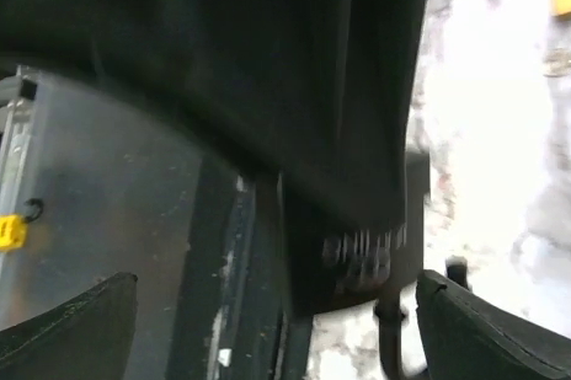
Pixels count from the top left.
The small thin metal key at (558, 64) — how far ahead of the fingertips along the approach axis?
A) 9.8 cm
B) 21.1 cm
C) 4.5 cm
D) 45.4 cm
B)
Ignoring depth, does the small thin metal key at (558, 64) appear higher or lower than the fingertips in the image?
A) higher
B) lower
A)
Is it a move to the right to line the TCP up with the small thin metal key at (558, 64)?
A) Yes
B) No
A)
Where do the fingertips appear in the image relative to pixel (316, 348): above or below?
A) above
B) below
A)
